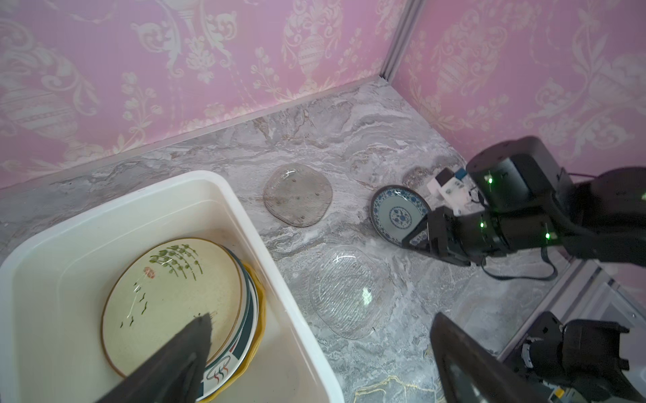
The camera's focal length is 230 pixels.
[request] State the lateral offset of the white plastic bin at <59, 273> with respect to the gripper tips. Use inches. Digits only. Positive means right.
[reply] -11.6
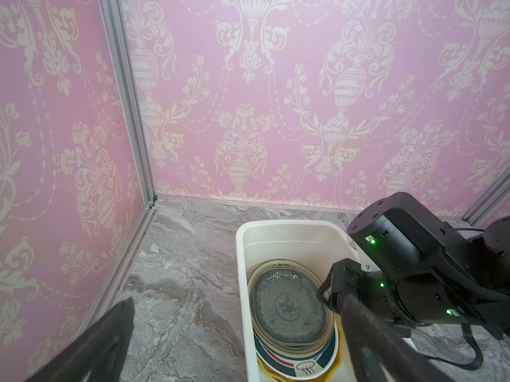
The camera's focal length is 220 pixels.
[request] State the lateral offset of the white plastic bin at <307, 242> with respect to the gripper tips. Use inches. Digits only. Count right as positive.
[reply] +6.4
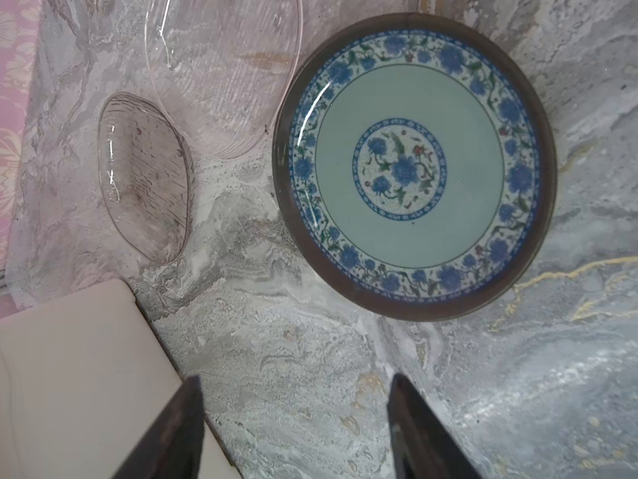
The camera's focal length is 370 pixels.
[request] State the lateral offset of the teal-rimmed plate at <414, 160> with respect to the gripper tips. Use inches. Digits only. Count right as positive.
[reply] +2.7
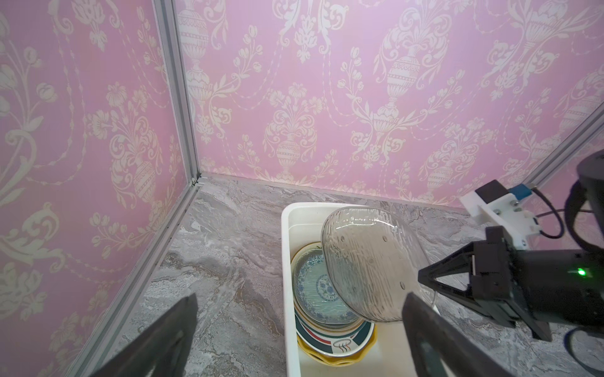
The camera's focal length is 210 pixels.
[request] State the lateral offset of the yellow scalloped plate at <334, 362> with respect to the gripper tips. Use inches. Digits only. Count right as positive.
[reply] +2.5
